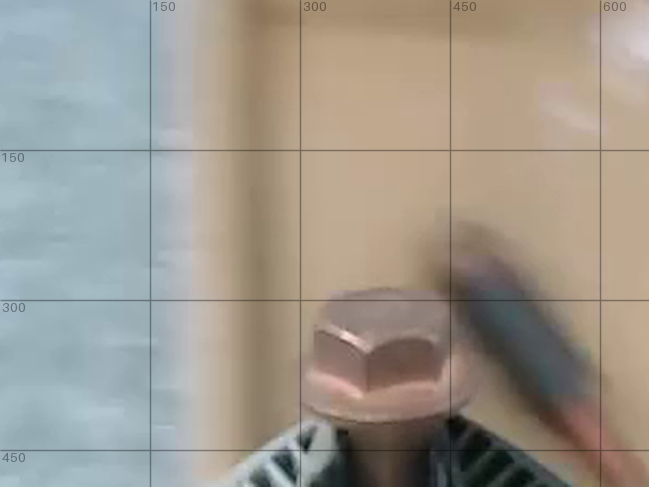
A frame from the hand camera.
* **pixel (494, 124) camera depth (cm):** 26.1
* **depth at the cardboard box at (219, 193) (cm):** 23.7
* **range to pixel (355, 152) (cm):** 25.7
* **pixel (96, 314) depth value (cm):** 22.6
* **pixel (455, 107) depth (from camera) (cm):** 26.3
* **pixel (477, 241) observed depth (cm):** 24.8
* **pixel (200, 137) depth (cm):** 24.1
